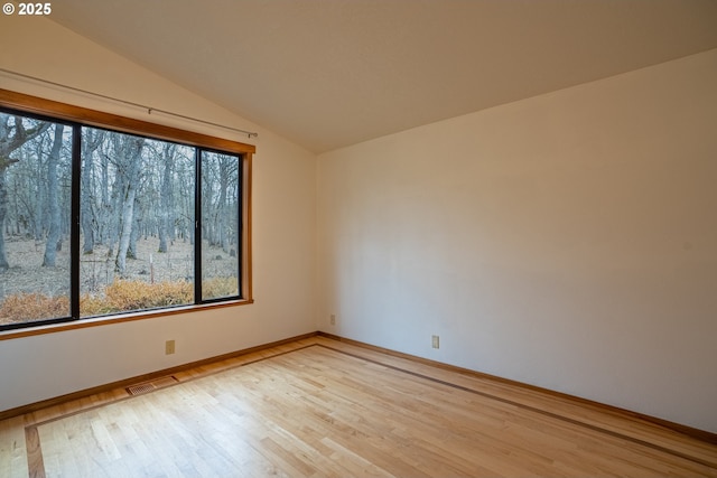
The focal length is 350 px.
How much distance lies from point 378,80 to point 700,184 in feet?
7.75

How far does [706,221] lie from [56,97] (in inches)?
185

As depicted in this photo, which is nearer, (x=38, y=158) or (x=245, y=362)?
(x=38, y=158)

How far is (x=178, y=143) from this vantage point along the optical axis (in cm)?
355

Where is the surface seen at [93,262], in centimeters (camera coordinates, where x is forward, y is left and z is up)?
(301, 229, -20)

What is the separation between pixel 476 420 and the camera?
244 cm

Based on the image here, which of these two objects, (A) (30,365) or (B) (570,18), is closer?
(B) (570,18)

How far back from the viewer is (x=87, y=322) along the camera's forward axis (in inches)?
112

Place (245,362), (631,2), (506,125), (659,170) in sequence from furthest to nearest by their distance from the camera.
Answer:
(245,362) > (506,125) > (659,170) > (631,2)

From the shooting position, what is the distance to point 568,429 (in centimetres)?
231

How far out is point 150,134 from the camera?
3.26 metres

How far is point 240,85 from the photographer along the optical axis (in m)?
3.28

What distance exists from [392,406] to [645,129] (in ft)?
8.81

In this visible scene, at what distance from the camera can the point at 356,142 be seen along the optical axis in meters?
4.21

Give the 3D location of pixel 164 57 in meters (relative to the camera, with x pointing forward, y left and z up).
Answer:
(3.01, 1.68, 1.57)

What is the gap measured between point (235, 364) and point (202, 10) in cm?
310

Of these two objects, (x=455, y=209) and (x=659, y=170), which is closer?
(x=659, y=170)

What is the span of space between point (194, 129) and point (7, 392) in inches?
102

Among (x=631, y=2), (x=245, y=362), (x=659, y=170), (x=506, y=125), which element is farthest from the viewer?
(x=245, y=362)

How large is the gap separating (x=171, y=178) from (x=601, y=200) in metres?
3.81

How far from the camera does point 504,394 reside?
2.83 meters

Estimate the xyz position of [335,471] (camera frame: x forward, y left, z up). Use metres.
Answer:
(1.90, 0.13, -1.27)

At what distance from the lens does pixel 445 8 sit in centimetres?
214
